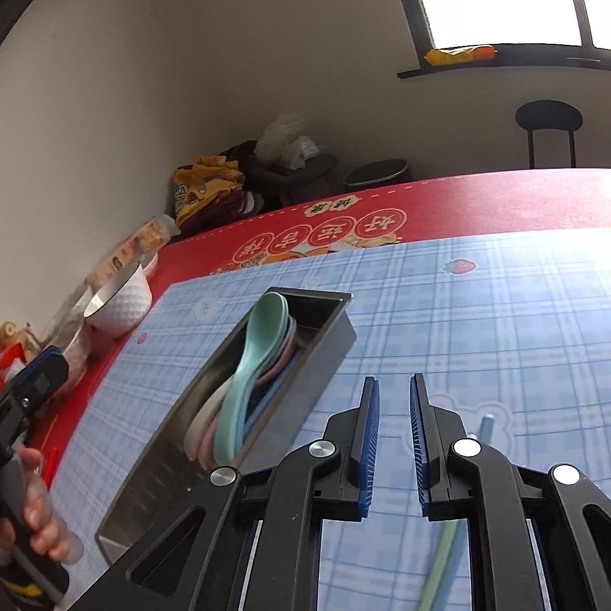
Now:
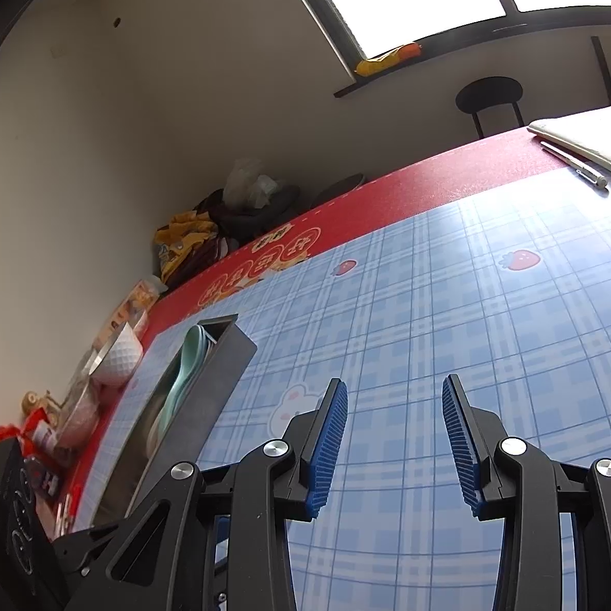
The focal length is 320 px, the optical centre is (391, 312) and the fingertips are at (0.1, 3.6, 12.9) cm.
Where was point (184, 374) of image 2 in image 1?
[255, 354]
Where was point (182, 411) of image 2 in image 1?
[268, 409]
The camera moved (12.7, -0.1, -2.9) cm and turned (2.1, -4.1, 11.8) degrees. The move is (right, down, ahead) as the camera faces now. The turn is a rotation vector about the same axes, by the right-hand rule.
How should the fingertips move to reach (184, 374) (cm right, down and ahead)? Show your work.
In image 1: (255, 354)
Lens distortion: too large to triangulate
Estimated depth ≈ 26.6 cm
Right of the camera ≈ -20.7 cm
Down from the camera ≈ 6.2 cm
Offset = (right, down, depth) - fingertips = (-20.7, 6.2, 26.6) - (0.1, 3.6, 12.9) = (-20.8, 2.6, 13.7) cm
Between the fingers? no
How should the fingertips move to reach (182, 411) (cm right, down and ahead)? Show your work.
In image 1: (268, 409)
Lens distortion: too large to triangulate
Estimated depth ≈ 21.2 cm
Right of the camera ≈ -17.2 cm
Down from the camera ≈ 8.2 cm
Offset = (right, down, depth) - fingertips = (-17.2, 8.2, 21.2) - (0.1, 3.6, 12.9) = (-17.3, 4.6, 8.3) cm
Between the fingers? no
